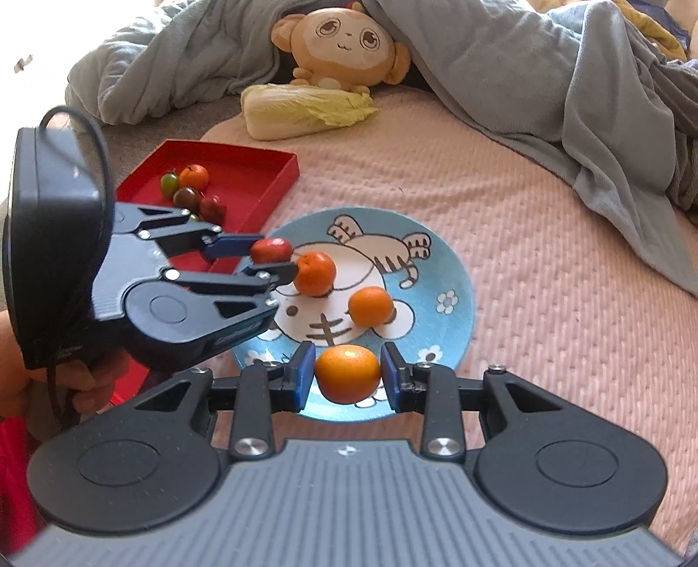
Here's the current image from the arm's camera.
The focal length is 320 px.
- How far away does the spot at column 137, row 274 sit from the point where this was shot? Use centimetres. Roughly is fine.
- 14 centimetres
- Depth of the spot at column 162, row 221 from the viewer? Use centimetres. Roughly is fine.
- 19 centimetres
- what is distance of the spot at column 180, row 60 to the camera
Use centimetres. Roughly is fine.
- 49 centimetres
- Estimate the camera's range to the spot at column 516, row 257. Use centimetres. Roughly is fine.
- 30 centimetres
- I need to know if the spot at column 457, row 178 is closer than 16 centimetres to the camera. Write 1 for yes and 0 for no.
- 0
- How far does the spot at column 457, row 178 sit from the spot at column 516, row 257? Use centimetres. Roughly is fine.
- 13 centimetres
